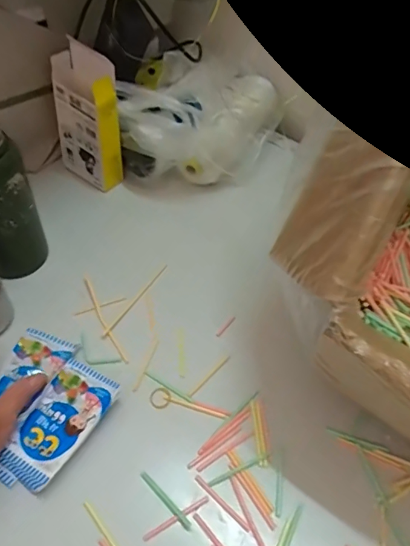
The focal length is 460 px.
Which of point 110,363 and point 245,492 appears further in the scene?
point 110,363

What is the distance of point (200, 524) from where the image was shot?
388 mm

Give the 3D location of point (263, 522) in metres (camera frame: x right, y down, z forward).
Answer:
(0.049, 0.211, 0.392)

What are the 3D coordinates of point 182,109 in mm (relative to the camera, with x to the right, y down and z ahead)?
(-28, -201, 565)

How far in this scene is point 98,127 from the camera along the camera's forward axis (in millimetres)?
548

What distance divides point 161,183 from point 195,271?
13.1 cm

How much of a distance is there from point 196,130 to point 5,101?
234 millimetres

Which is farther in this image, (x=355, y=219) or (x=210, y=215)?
(x=210, y=215)

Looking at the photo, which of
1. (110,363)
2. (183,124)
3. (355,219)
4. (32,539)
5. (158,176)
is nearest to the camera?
(355,219)

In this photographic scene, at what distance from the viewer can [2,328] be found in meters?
0.484

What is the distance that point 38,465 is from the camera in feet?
1.287

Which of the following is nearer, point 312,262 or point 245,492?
point 312,262

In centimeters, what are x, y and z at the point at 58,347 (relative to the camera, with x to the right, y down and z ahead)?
(-15.2, 7.8, 48.2)

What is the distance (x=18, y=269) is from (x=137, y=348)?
16.8cm

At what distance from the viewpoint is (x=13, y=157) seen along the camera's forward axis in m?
0.439

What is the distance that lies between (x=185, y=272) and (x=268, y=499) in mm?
326

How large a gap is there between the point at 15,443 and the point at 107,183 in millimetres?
353

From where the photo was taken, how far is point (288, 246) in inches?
14.67

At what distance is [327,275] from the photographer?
302mm

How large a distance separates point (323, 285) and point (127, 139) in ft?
1.268

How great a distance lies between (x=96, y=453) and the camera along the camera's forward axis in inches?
16.75

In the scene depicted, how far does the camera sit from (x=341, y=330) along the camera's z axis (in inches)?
11.51

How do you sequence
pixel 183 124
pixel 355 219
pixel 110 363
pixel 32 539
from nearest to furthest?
1. pixel 355 219
2. pixel 32 539
3. pixel 110 363
4. pixel 183 124
